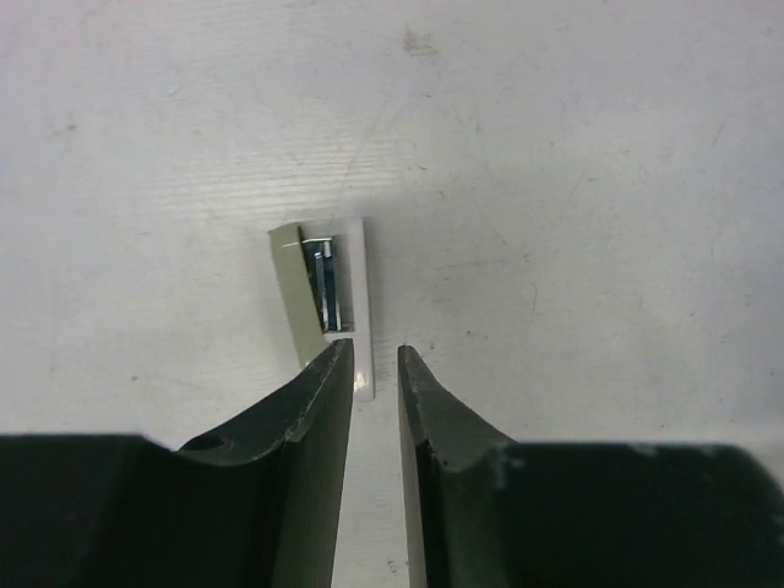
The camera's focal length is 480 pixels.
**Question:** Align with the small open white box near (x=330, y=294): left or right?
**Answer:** Left.

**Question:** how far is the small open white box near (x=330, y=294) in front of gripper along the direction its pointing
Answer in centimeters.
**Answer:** 8.5 centimeters.

